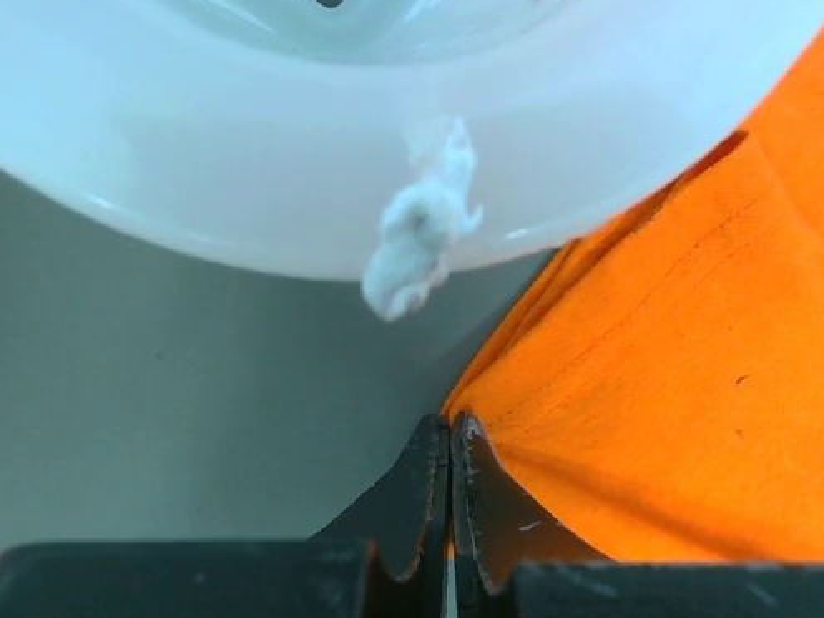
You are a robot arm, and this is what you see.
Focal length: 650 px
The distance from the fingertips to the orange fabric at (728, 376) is 0.072 m.
